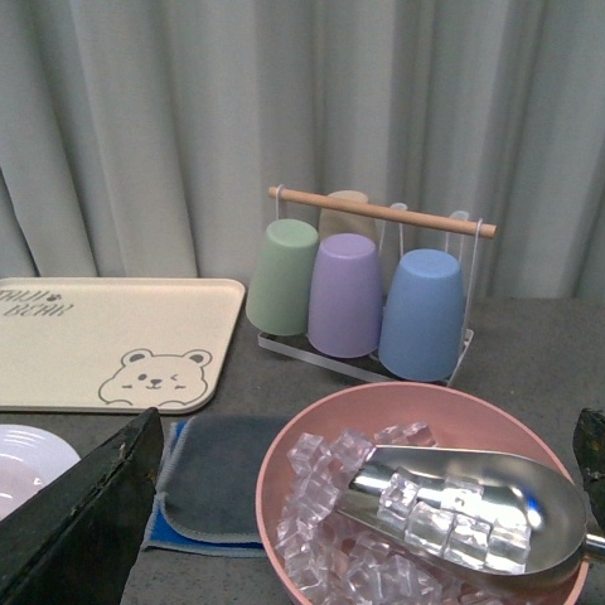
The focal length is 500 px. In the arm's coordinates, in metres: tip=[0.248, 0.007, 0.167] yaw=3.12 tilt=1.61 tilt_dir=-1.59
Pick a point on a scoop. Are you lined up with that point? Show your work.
Scoop: pixel (519, 485)
Where the gripper would land if it went straight down: below the picture
Gap right in the picture ≈ 0.112 m
Gap up in the picture ≈ 0.145 m
Picture right, in the arm's axes = (cos(yaw), sin(yaw)) = (cos(3.12), sin(3.12)) = (-1.000, 0.022)
Picture up, in the arm's axes = (-sin(yaw), cos(yaw)) = (-0.022, -1.000)
Move = gap right * picture right + gap up * picture up = 0.112 * (-1.000, 0.022) + 0.145 * (-0.022, -1.000) = (-0.115, -0.143) m
Goal = tip + move = (0.248, 0.007) + (-0.115, -0.143) = (0.133, -0.136) m
Distance to move = sqrt((-0.115)^2 + (-0.143)^2) = 0.184 m
Lined up (within 0.02 m)? 0.184 >= 0.02, so no
